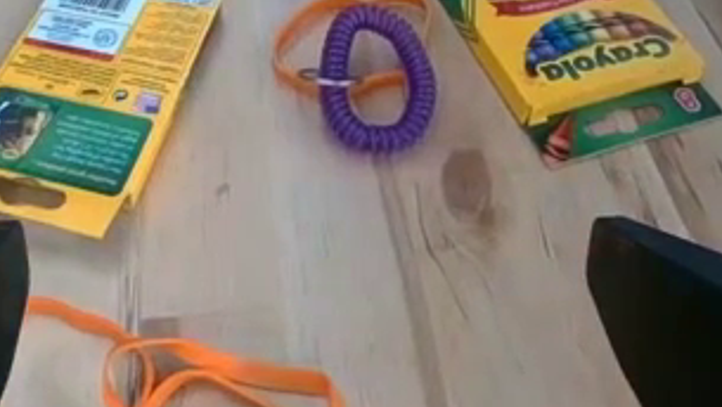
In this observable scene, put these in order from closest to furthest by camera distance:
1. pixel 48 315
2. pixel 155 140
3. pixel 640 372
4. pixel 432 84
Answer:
pixel 640 372, pixel 48 315, pixel 155 140, pixel 432 84

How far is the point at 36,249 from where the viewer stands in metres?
0.244

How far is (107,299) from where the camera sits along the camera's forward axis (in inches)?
9.36

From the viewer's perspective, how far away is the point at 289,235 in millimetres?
254

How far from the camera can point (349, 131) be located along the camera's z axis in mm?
267

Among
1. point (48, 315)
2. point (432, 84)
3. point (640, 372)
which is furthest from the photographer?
point (432, 84)

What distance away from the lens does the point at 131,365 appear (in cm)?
22.7

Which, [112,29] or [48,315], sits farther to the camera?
[112,29]

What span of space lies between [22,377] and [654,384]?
0.185 metres

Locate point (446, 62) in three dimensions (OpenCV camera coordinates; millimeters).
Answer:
(32, -54, 297)

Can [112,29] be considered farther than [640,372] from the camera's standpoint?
Yes

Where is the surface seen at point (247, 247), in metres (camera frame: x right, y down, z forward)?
(-0.037, 0.014, 0.251)

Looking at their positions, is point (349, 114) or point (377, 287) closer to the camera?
point (377, 287)

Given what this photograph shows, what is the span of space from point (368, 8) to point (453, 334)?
0.403 ft

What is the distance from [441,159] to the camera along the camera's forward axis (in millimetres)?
273

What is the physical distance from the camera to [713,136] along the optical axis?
286 millimetres

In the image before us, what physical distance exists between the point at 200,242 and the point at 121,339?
40mm

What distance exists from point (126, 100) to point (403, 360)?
0.130 meters

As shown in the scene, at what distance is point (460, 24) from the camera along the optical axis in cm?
30.3

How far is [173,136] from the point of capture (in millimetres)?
271

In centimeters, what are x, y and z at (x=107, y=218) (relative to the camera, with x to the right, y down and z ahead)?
(-8.1, 0.5, 23.9)

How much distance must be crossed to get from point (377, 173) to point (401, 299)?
46mm

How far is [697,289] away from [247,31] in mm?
236
